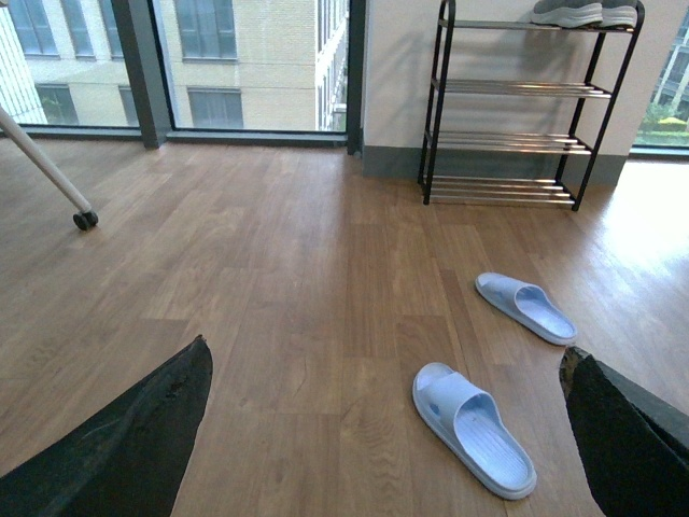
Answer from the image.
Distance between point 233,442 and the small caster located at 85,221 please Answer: Roughly 0.872 m.
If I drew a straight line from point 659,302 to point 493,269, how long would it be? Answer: Approximately 0.357 m.
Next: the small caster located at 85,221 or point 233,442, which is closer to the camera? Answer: I'd say point 233,442.
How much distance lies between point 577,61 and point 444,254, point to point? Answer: Looks like 0.779 m.
